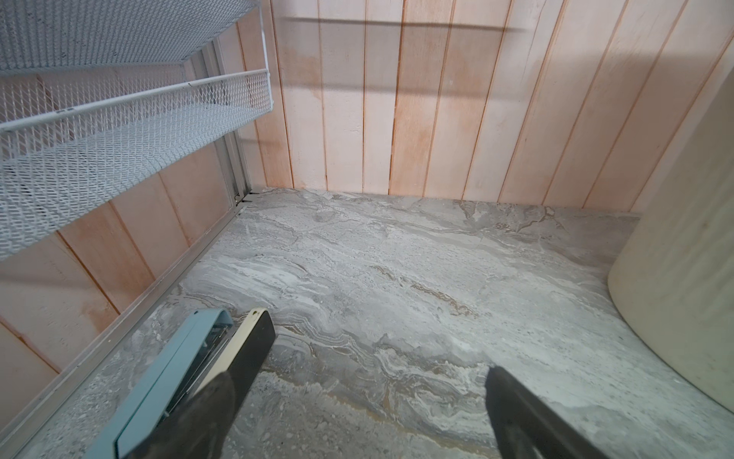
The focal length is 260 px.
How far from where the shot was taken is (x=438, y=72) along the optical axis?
385mm

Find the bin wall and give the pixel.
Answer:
[683, 279]

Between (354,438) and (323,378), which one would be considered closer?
(354,438)

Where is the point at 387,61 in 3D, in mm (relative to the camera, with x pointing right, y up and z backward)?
(42, 246, -385)

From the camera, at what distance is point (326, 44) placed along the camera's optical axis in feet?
1.257

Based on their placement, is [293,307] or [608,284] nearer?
[293,307]

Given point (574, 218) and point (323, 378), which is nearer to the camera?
point (323, 378)

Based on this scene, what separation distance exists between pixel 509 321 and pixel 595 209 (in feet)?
1.210

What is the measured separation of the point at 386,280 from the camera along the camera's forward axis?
0.293m

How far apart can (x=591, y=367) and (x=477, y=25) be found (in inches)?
15.76

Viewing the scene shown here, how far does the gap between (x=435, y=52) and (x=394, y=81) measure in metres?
0.067

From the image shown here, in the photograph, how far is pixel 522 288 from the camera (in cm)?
28.6

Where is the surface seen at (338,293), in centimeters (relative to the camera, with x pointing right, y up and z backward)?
(-2.3, -5.8, -27.8)

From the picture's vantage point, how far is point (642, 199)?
444mm

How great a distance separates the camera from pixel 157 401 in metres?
0.161

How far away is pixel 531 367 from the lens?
21.7cm

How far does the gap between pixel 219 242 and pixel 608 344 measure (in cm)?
43.7

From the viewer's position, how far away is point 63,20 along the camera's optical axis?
189mm
